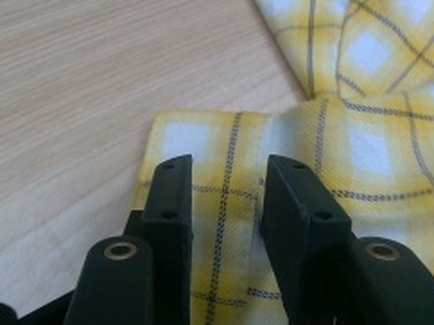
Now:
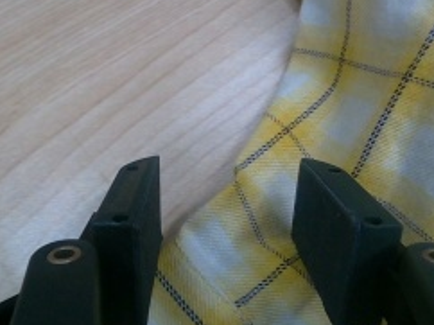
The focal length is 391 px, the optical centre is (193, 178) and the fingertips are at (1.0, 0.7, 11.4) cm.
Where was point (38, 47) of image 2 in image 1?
[24, 125]
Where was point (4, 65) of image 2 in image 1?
out of view
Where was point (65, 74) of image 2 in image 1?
[50, 159]
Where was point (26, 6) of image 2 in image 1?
[16, 78]
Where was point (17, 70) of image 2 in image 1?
out of view
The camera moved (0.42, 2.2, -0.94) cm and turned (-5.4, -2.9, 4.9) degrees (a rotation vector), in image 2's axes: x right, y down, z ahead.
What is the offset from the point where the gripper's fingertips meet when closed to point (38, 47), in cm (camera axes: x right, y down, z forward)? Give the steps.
Match in image 1: (24, 125)
Lens distortion: small
Corrected for the turn = (24, 125) rotated by (5.4, 2.9, -4.9) degrees = (39, 102)
Disparity in y = 102 - 47 = 55 px
Pixels from centre = 102 - 178 = -76 px
Depth = (focal length · move down - pixels from centre · move ahead) / disparity = (391 · 2.2 - (-76) · (-0.94)) / 55 = (860.2 - 71.44) / 55 = 788.76 / 55 = 14.3 cm
Right of the camera = (x - centre x) · depth / focal length = (38 - 193) · 14.3 / 391 = -5.7 cm
Down from the camera = (y - centre y) · depth / focal length = (47 - 178) · 14.3 / 391 = -4.8 cm
From the fingertips = (right, down, depth) - fingertips = (-5.7, -4.8, 14.3) - (1.0, 0.7, 11.4) = (-6.7, -5.5, 2.9) cm
Between the fingers? no
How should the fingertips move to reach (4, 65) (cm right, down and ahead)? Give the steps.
Match in image 1: out of view, so can't triangulate
Depth by eye ≈ 13.7 cm
Right of the camera = (x - centre x) · depth / focal length = (4 - 193) · 13.7 / 391 = -6.6 cm
Down from the camera = (y - centre y) · depth / focal length = (65 - 178) · 13.7 / 391 = -4.0 cm
From the fingertips = (right, down, depth) - fingertips = (-6.6, -4.0, 13.7) - (1.0, 0.7, 11.4) = (-7.6, -4.7, 2.3) cm
Between the fingers? no
